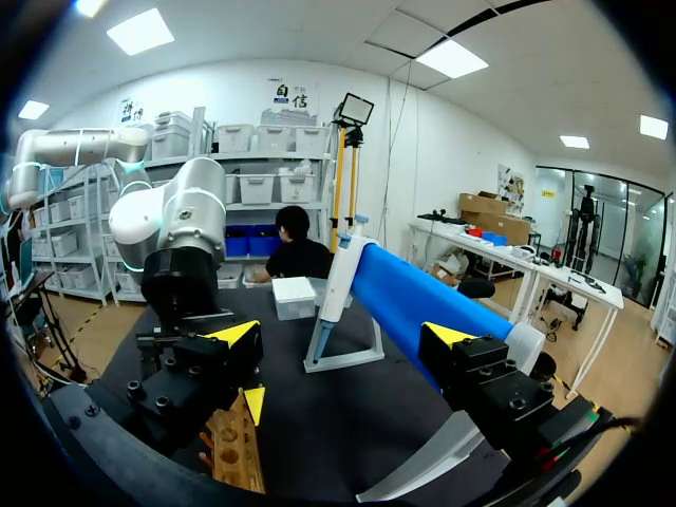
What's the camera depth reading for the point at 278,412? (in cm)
27.8 cm
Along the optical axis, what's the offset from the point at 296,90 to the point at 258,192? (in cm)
-36.2 cm
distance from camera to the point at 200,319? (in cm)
17.5 cm
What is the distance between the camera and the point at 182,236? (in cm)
20.5 cm
